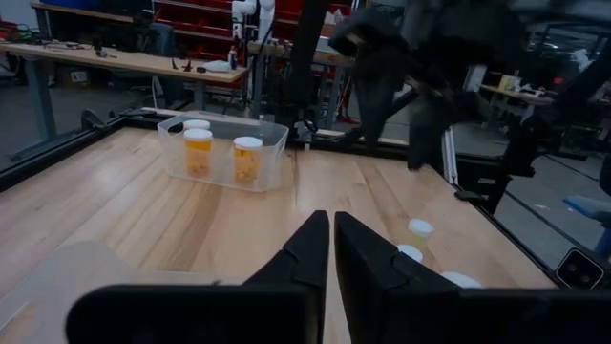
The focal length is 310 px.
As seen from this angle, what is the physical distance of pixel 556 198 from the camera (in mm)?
3160

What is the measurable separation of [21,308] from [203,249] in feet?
0.526

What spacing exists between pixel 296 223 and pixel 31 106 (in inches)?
168.33

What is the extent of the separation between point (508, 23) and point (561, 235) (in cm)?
290.9

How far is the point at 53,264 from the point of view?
30.7cm

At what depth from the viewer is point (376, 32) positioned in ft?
0.800

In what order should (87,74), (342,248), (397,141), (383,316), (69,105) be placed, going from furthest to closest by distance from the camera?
1. (87,74)
2. (69,105)
3. (397,141)
4. (342,248)
5. (383,316)

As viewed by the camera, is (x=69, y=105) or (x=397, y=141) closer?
(x=397, y=141)

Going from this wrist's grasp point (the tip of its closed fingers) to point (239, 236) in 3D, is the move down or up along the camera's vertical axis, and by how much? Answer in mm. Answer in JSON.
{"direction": "down", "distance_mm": 60}

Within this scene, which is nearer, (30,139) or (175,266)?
(175,266)

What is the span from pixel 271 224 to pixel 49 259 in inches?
9.73

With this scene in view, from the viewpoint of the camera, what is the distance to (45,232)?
13.69 inches

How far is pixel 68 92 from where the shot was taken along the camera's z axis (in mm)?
3832

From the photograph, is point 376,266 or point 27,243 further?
point 27,243

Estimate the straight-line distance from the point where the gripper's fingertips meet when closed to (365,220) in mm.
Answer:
386

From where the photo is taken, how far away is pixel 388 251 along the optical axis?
7.4 centimetres

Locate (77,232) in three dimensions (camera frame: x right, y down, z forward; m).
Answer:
(-0.268, 0.067, 0.356)

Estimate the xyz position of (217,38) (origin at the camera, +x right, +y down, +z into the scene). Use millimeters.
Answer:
(-1164, -1752, 3942)

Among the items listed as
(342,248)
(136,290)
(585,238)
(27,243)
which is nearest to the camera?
(136,290)

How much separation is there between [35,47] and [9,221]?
2.567 m

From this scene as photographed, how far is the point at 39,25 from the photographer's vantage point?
12.287 ft

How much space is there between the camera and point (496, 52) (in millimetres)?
246

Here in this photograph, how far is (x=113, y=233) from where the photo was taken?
36.6cm

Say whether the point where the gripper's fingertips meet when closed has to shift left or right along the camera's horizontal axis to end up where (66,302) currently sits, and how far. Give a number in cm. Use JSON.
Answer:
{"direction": "left", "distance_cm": 22.4}

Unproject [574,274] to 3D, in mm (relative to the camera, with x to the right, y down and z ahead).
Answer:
(331, 123, 381)

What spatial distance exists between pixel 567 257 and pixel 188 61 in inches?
107.46

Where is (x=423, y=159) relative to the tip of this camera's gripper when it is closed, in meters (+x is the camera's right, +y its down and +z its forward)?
(0.106, -0.036, 0.202)
